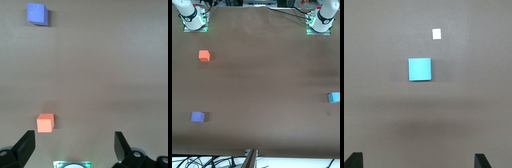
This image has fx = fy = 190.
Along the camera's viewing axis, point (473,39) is 0.566 m out.
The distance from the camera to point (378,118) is 0.605 m.
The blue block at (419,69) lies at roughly 0.528 m from the camera.
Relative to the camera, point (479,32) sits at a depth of 0.563 m.
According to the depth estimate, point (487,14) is 0.555 m from the camera.
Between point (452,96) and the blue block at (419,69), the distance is 0.141 m.
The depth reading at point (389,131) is 0.609 m.
